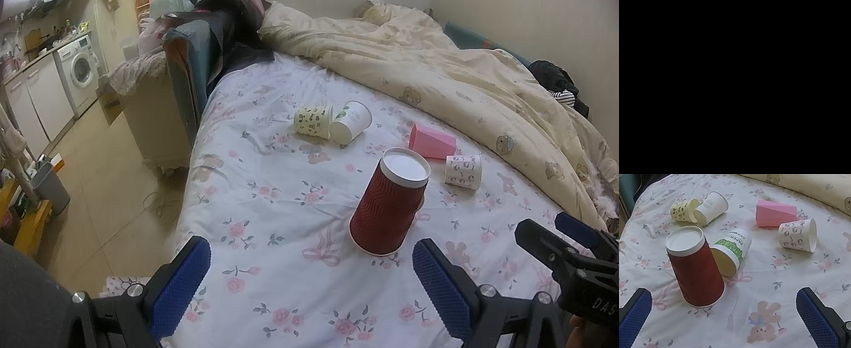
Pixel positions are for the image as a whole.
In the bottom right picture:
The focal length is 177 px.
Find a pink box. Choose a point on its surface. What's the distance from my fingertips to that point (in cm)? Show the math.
Where the fingertips would meet: pixel (725, 288), depth ≈ 12.9 cm
Pink box: pixel (774, 213), depth ≈ 40.4 cm
Ahead = object depth - fingertip depth = 40.4 - 12.9 = 27.5 cm
Right of the fingertips ≈ 11.9 cm
Down from the fingertips ≈ -9.7 cm
Straight-line distance = √(ahead² + right² + down²) = √(27.5² + 11.9² + (-9.7)²) = 31.5 cm
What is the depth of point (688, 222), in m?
0.503
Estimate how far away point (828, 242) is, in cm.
34.0
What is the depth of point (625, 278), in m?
0.368
